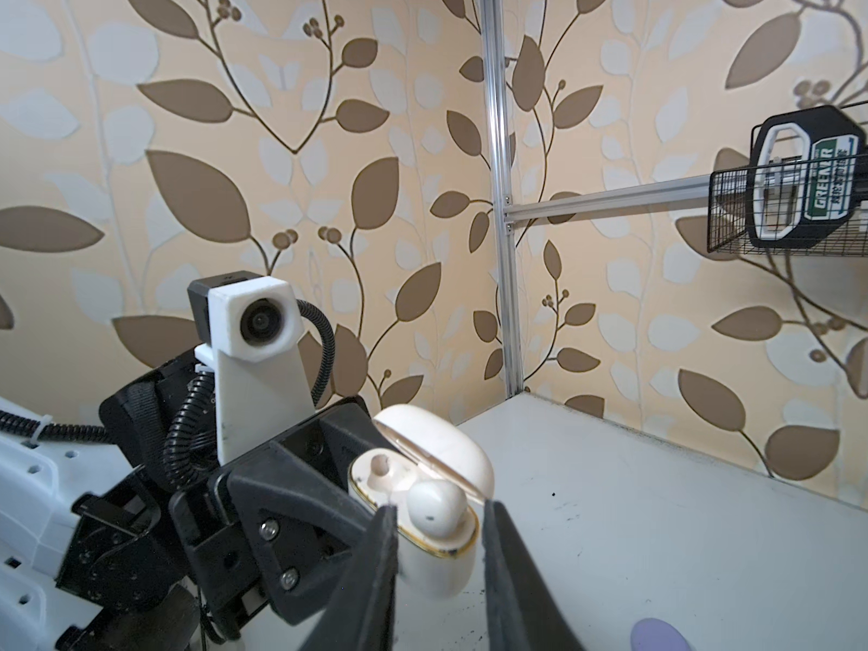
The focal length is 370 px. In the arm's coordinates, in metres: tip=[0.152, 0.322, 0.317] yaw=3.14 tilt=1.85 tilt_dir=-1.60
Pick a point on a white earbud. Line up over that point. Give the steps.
White earbud: pixel (434, 498)
Where the gripper would land: below the image
Offset right in the image ≈ -0.001 m
Offset up in the image ≈ 0.021 m
Image right, in the arm's axes = (cos(yaw), sin(yaw)) = (cos(3.14), sin(3.14)) = (-1.000, 0.002)
Image up, in the arm's axes = (-sin(yaw), cos(yaw)) = (-0.002, -1.000)
Move = offset right × image right + offset up × image up = -0.001 × (-1.000, 0.002) + 0.021 × (-0.002, -1.000) = (0.001, -0.021) m
Goal = tip + move = (0.152, 0.322) + (0.001, -0.021) = (0.153, 0.301) m
Distance to move = √(0.001² + (-0.021)²) = 0.021 m
Lined up already (within 0.02 m)? 0.021 ≥ 0.02, so no
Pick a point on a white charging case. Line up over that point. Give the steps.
White charging case: pixel (438, 453)
Where the gripper would land: below the image
Offset right in the image ≈ 0.001 m
Offset up in the image ≈ 0.035 m
Image right, in the arm's axes = (cos(yaw), sin(yaw)) = (cos(3.14), sin(3.14)) = (-1.000, 0.002)
Image up, in the arm's axes = (-sin(yaw), cos(yaw)) = (-0.002, -1.000)
Move = offset right × image right + offset up × image up = 0.001 × (-1.000, 0.002) + 0.035 × (-0.002, -1.000) = (-0.001, -0.035) m
Goal = tip + move = (0.152, 0.322) + (-0.001, -0.035) = (0.151, 0.287) m
Distance to move = √((-0.001)² + (-0.035)²) = 0.035 m
Lined up already (within 0.02 m)? 0.035 ≥ 0.02, so no
